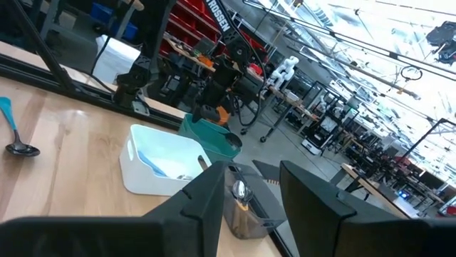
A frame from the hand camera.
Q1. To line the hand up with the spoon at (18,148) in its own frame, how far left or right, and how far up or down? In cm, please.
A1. 35.9 cm left, 10.6 cm down

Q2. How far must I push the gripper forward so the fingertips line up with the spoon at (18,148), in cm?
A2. 24.3 cm

